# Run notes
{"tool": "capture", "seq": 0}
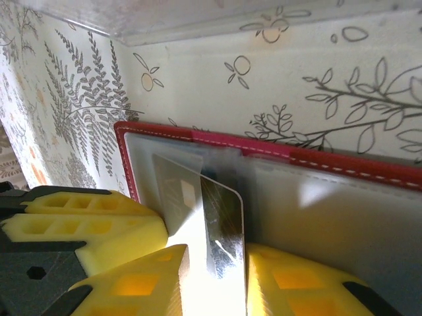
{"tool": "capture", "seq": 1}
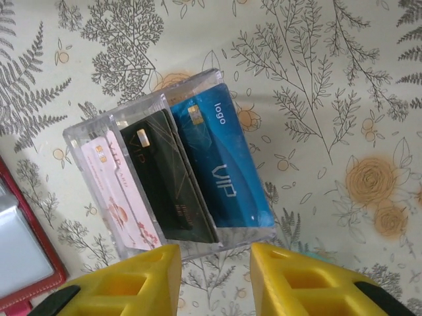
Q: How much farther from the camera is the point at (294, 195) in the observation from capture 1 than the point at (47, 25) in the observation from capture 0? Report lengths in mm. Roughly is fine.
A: 48 mm
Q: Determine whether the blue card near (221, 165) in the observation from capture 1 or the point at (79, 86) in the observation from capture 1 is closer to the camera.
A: the blue card near (221, 165) in the observation from capture 1
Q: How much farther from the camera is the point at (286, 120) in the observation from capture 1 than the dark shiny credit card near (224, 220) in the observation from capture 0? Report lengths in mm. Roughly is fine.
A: 118 mm
